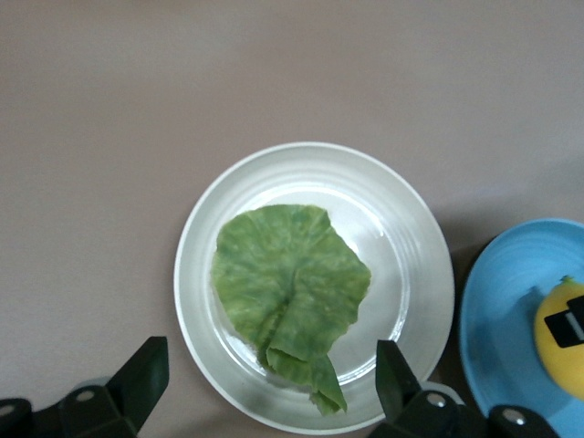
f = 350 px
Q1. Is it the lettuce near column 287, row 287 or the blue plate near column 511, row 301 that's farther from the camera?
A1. the blue plate

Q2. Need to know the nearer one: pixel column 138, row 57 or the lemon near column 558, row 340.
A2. the lemon near column 558, row 340

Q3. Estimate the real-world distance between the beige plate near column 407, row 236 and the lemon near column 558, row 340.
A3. roughly 12.3 cm

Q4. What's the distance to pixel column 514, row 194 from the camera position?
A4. roughly 32.1 cm

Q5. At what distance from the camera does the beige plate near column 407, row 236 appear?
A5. roughly 27.2 cm

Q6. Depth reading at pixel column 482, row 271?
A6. roughly 28.1 cm

